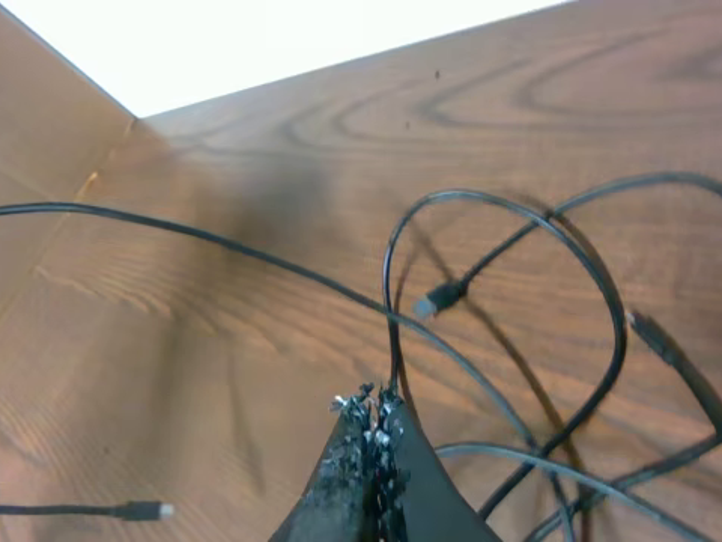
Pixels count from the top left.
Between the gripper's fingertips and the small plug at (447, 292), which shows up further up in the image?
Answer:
The small plug at (447, 292).
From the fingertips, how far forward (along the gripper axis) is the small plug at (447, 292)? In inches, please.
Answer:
8.2 inches.
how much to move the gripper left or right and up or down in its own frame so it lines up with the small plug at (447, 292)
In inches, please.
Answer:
Right 2.2 inches, then down 2.9 inches.
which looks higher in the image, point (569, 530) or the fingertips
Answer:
The fingertips.
